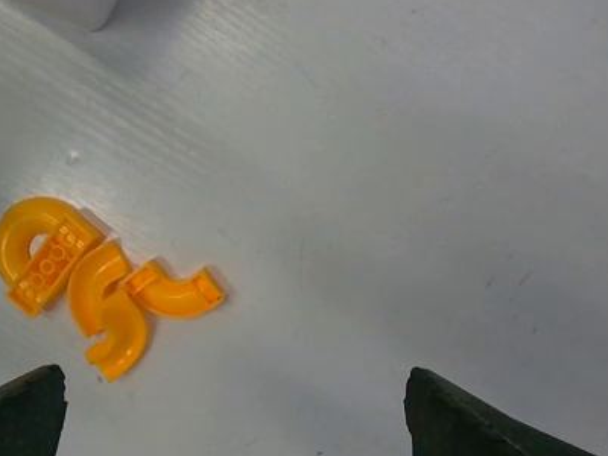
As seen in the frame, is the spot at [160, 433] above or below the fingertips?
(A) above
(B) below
B
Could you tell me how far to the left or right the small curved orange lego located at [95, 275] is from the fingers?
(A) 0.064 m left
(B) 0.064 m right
A
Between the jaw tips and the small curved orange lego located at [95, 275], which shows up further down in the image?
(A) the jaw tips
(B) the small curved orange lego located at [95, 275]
A
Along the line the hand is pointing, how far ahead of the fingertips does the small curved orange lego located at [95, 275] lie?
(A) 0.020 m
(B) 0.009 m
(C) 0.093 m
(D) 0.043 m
C
